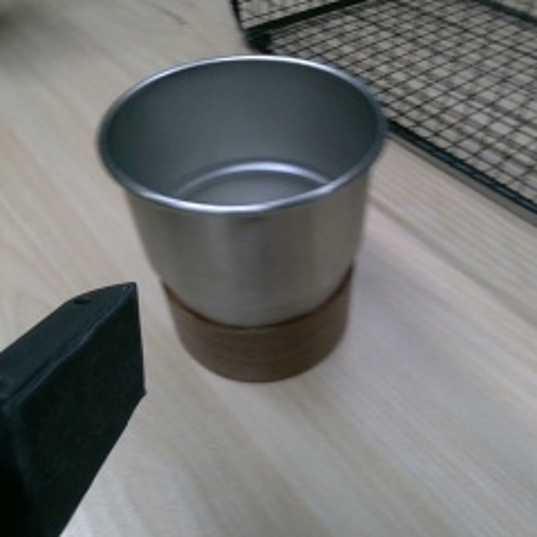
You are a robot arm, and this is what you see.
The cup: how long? 10.7cm
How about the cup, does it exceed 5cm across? yep
